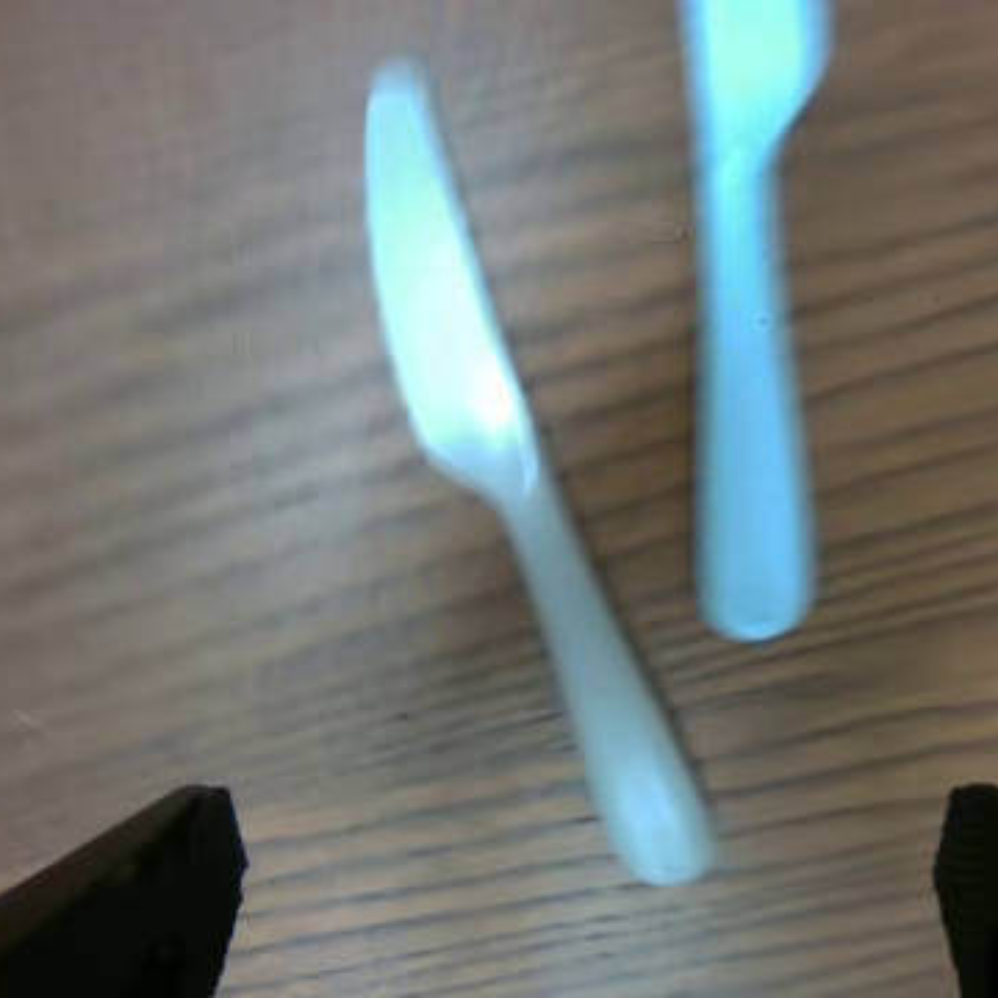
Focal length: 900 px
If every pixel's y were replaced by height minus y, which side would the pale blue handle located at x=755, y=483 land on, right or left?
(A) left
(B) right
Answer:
(B)
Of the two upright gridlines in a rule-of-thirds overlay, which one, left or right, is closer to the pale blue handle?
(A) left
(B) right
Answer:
(B)
